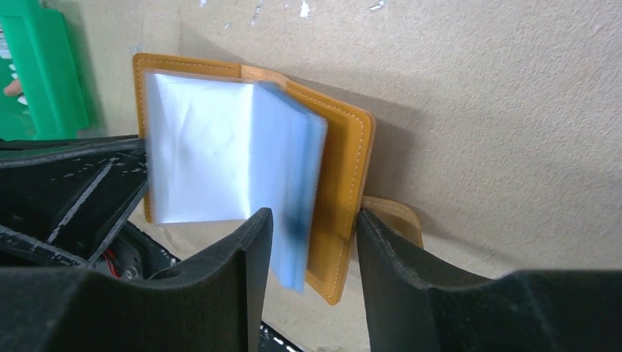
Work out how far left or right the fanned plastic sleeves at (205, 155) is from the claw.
60 millimeters to the left
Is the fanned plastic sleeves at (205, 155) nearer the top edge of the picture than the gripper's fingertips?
yes
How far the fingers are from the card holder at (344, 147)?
37 millimeters
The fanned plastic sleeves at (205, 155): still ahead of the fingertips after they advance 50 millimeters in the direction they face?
no
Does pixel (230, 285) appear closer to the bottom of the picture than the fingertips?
yes
